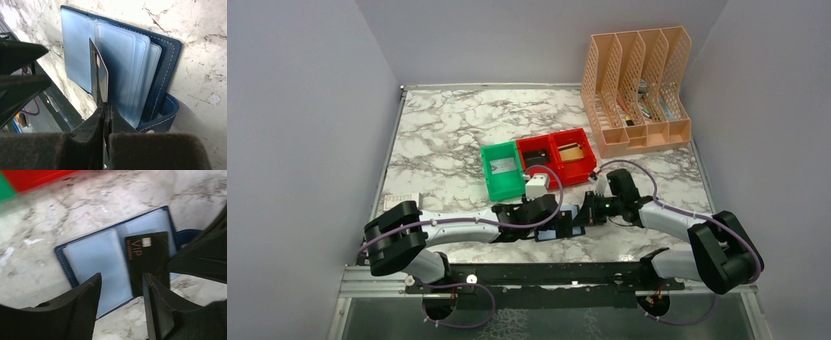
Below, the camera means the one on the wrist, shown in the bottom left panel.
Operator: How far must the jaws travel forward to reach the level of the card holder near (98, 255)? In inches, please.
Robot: 1.6in
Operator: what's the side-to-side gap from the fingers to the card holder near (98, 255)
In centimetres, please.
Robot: left by 3.1cm
